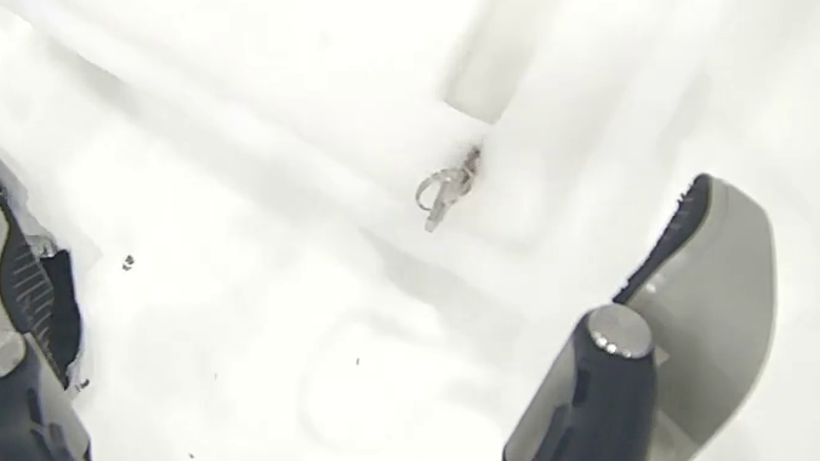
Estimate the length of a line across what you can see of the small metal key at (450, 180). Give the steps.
Real size ≈ 3.0 cm
Edge pixels: (423, 210), (480, 148)
Size in pixels = √((480 - 423)² + (210 - 148)²) = 84 px
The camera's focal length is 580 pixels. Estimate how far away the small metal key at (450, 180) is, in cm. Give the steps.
Depth = focal length · real size / size in pixels = 580 · 3.0 / 84 = 20.7 cm
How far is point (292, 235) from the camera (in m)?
0.270
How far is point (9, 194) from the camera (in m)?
0.342
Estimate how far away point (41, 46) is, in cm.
33.0
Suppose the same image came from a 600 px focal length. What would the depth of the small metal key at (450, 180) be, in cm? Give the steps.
Depth = focal length · real size / size in pixels = 600 · 3.0 / 84 = 21.4 cm
